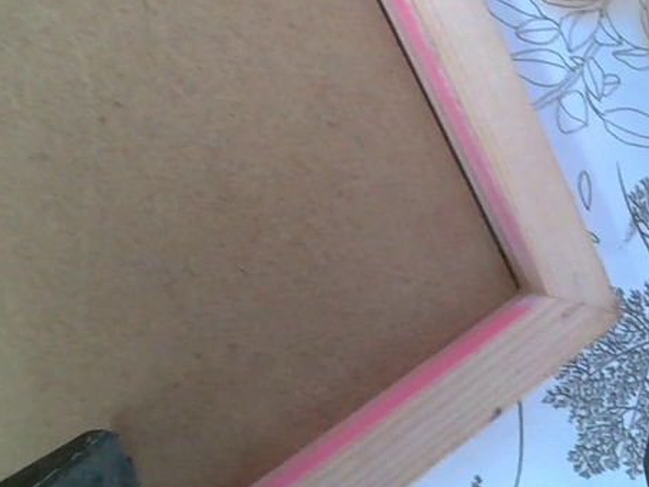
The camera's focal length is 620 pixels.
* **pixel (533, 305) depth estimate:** 5 in
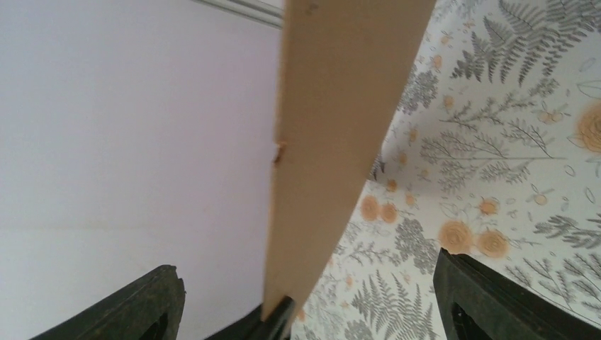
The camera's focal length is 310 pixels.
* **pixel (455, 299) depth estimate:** 3 in
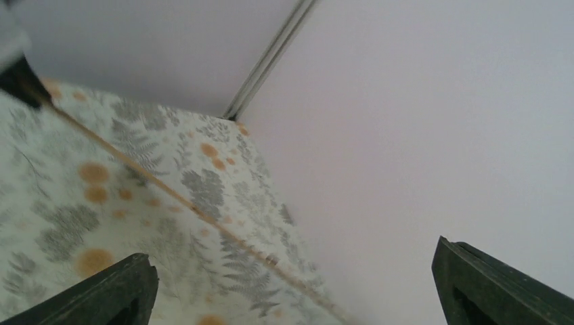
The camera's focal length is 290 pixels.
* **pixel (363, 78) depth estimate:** 22 in
